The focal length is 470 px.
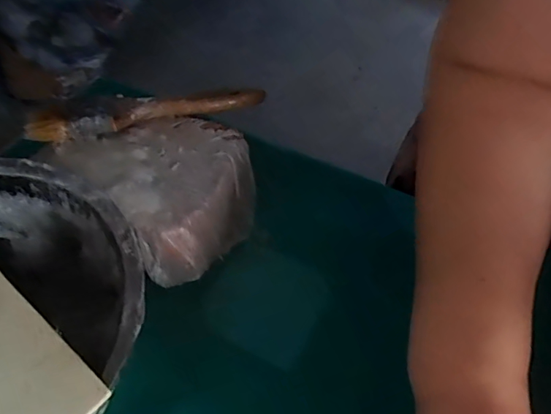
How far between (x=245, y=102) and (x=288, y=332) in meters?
0.185

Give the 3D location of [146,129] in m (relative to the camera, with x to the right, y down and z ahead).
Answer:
(-0.100, -0.060, 0.365)

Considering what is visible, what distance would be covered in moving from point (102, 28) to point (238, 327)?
151.5 centimetres

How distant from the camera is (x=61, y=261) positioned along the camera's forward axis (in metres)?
0.326

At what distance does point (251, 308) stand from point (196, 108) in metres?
0.163

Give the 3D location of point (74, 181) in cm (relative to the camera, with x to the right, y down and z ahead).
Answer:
(-12.9, -1.7, 30.0)

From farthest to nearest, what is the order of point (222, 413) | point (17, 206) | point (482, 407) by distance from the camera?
point (17, 206), point (222, 413), point (482, 407)

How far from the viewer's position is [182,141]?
1.161 ft

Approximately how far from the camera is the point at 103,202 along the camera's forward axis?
0.290 meters

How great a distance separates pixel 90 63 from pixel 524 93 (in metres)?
1.626

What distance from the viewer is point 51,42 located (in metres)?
1.510

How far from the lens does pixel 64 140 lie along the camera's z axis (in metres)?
0.346

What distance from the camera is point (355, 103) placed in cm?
171.5

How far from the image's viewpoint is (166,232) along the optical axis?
29.8 centimetres

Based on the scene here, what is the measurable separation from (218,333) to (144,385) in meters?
0.055

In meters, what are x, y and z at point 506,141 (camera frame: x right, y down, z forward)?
(0.120, -0.034, 0.245)

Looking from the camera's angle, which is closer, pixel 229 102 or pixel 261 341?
pixel 261 341

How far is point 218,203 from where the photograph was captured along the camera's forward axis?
325mm

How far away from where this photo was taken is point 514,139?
0.247m

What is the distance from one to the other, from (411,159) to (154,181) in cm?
44.8

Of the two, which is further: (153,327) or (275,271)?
(275,271)

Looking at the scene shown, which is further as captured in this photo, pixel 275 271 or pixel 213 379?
pixel 275 271

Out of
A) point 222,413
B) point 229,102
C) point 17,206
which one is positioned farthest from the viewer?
point 229,102
